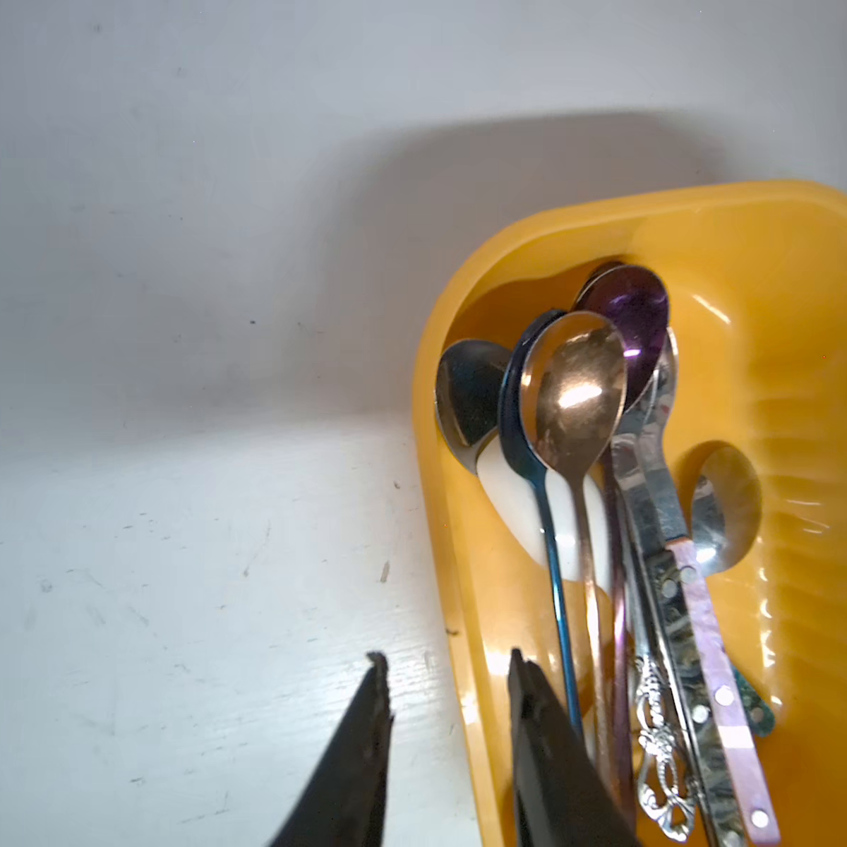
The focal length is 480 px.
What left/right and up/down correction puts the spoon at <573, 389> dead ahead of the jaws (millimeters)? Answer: right: 42, up: 23
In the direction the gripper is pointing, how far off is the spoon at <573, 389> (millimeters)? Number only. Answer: 84
